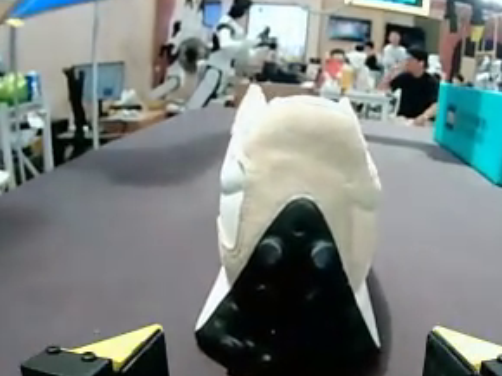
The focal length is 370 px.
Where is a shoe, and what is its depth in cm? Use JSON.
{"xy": [286, 319], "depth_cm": 14.4}
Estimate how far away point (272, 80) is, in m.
2.976
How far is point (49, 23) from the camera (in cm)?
249.2
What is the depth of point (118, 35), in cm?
377.1
